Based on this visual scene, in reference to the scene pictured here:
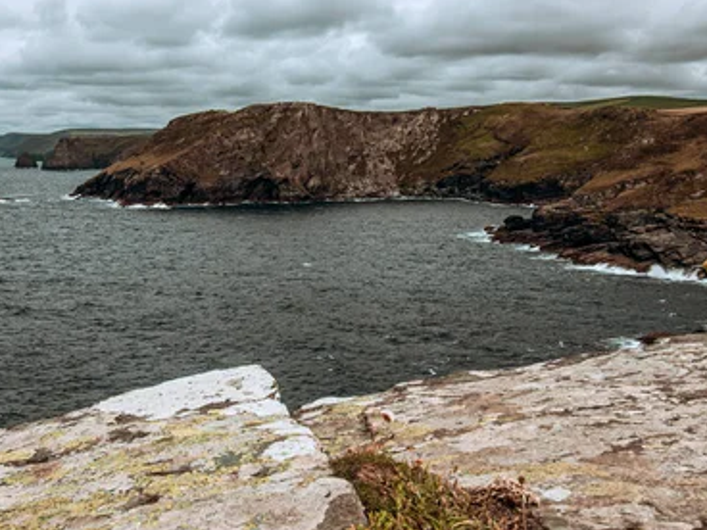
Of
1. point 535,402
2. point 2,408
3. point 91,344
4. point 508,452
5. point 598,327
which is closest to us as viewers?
point 508,452

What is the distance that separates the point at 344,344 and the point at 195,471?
39.7m

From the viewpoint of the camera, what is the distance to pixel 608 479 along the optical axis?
9142 millimetres

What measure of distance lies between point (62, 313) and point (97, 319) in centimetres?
416

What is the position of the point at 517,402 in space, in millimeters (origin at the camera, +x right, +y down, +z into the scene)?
(3238, 2759, 13423)

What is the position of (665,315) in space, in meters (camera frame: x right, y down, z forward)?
(27.25, 4.53, 60.80)

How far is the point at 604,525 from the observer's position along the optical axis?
7.75m

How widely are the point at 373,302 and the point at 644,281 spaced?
32.4 m

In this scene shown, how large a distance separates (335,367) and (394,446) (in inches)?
1292

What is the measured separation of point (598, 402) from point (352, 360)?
33.5 metres

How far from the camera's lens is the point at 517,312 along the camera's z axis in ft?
201

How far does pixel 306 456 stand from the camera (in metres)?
9.94

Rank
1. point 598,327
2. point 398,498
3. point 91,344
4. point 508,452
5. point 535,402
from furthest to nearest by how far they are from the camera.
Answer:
point 598,327 → point 91,344 → point 535,402 → point 508,452 → point 398,498

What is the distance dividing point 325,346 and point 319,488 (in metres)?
40.6

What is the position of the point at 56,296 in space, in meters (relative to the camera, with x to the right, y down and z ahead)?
(-30.10, 3.25, 62.51)

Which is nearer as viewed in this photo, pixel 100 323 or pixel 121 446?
pixel 121 446

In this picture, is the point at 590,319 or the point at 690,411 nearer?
the point at 690,411

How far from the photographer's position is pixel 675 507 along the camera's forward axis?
8172mm

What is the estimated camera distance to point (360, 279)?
7719 cm

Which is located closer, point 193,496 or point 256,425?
point 193,496

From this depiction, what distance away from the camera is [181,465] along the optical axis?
10318 mm

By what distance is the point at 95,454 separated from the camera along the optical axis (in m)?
11.7

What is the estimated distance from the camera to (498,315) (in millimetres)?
59895
